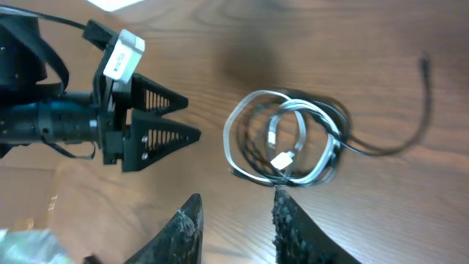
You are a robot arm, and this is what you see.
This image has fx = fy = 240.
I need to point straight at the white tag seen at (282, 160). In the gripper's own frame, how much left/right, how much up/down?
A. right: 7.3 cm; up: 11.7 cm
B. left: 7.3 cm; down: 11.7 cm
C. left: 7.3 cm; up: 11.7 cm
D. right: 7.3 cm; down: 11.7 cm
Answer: D
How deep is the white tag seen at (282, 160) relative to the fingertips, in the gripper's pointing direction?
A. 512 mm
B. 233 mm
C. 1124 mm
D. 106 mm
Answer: B
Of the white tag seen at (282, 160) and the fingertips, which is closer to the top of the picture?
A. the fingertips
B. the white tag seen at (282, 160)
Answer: B
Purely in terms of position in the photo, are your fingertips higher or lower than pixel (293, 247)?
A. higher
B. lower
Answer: A
